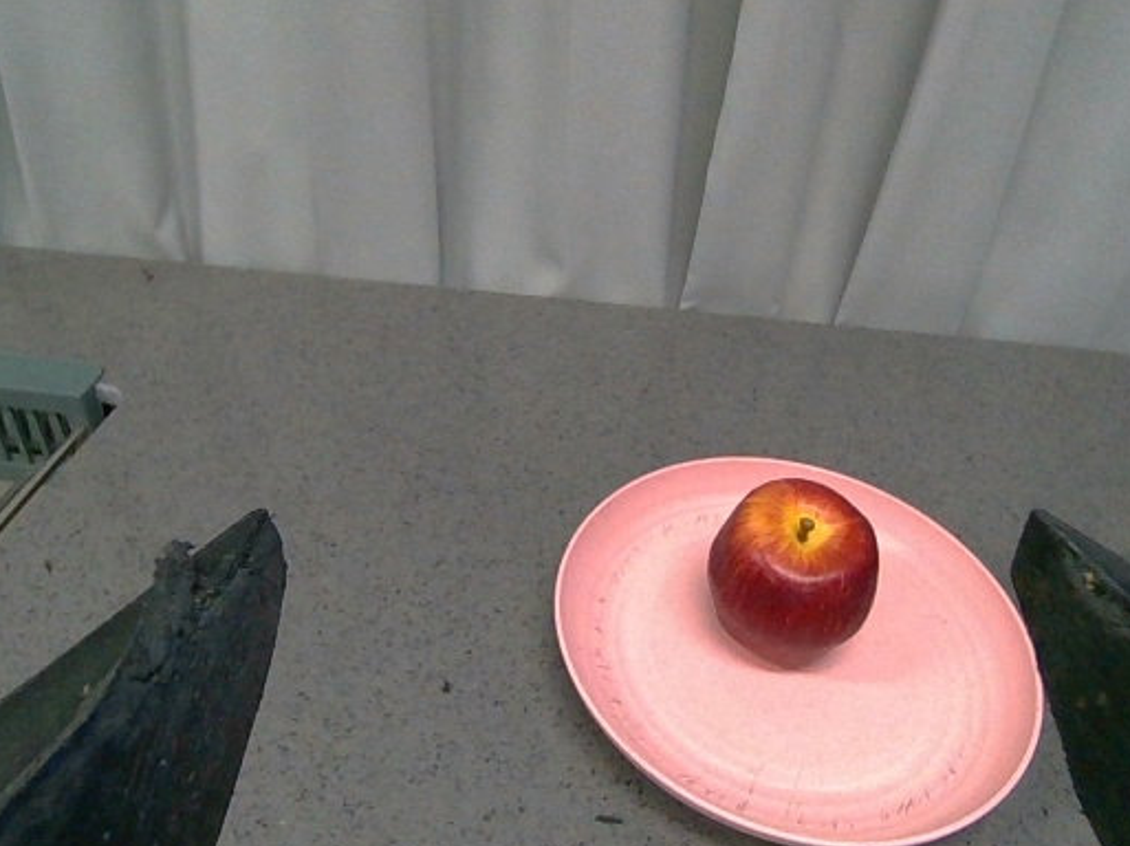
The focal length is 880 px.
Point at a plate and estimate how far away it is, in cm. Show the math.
Position in the image: (884, 745)
Opposite edges: (571, 541), (1024, 767)
Span in the image = √((1024 − 571)² + (767 − 541)²) = 506 px
True span ≈ 22.4 cm
Depth = focal length × true span ÷ span in the image = 880 × 22.4 ÷ 506 = 39.0 cm
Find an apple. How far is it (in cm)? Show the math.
Position in the image: (791, 562)
Opposite edges: (730, 633), (855, 509)
Span in the image = √((855 − 730)² + (633 − 509)²) = 176 px
True span ≈ 8.2 cm
Depth = focal length × true span ÷ span in the image = 880 × 8.2 ÷ 176 = 41.0 cm
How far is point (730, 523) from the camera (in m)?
0.419
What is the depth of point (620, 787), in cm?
37.6
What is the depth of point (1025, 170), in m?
0.648
